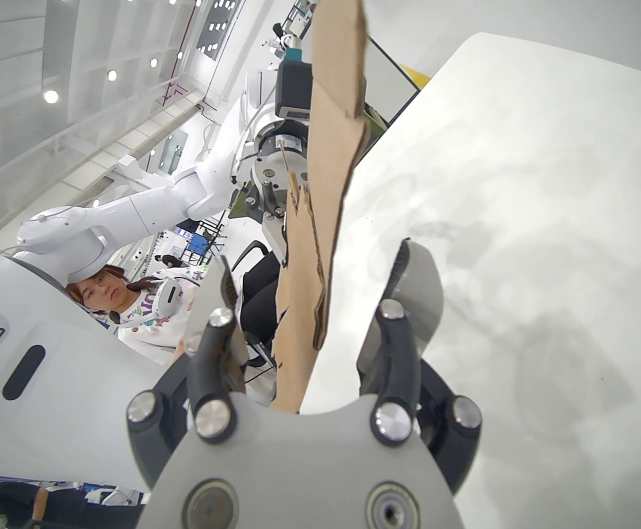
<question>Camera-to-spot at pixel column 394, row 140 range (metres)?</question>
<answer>It's about 0.491 meters away.</answer>
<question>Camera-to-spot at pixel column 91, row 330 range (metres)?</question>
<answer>It's about 0.348 meters away.</answer>
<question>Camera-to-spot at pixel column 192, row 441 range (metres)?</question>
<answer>It's about 0.050 meters away.</answer>
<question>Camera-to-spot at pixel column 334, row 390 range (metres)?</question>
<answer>It's about 0.369 meters away.</answer>
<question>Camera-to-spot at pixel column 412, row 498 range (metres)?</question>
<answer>It's about 0.043 meters away.</answer>
